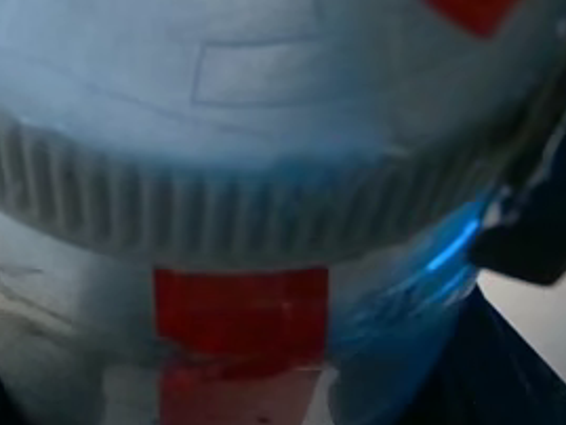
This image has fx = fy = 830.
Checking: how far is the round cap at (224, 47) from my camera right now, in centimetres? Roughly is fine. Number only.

6

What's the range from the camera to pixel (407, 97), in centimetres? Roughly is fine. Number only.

6

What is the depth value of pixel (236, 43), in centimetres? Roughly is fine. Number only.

6

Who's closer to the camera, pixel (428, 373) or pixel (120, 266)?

pixel (120, 266)

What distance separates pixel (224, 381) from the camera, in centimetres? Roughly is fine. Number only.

7

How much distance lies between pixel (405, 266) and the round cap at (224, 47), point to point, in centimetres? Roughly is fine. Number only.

2

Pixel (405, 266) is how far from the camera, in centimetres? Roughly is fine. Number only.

7

